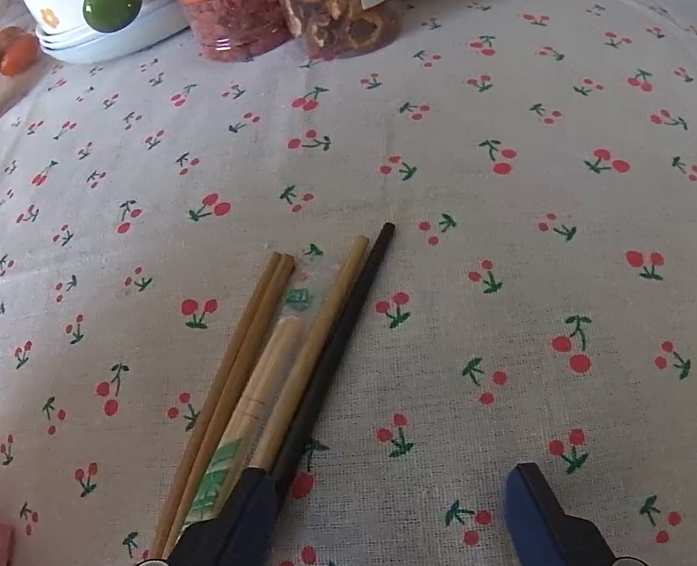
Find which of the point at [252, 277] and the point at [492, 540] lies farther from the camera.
the point at [252, 277]

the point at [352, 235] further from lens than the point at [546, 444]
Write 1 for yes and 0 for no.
1

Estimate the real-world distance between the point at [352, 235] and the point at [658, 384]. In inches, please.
~4.3 inches

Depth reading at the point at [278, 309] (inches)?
~6.1 inches

